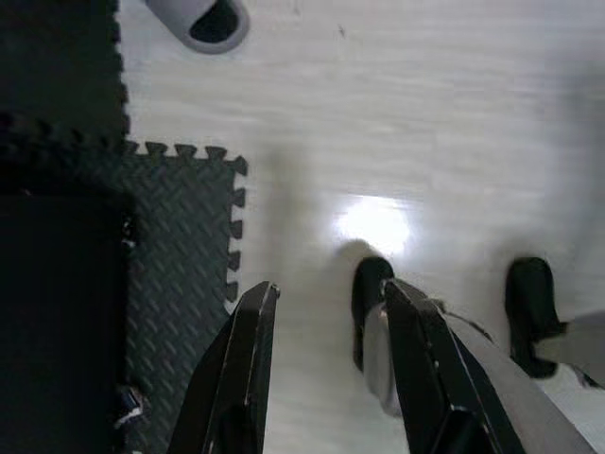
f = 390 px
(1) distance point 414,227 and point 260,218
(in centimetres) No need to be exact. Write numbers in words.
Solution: twenty-five centimetres
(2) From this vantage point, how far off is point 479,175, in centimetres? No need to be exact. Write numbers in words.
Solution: fifty-nine centimetres
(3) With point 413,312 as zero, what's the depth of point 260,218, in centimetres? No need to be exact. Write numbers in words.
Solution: fifty-four centimetres
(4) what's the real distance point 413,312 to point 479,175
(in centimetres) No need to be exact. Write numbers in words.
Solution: fifty-six centimetres
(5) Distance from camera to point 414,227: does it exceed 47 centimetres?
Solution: yes
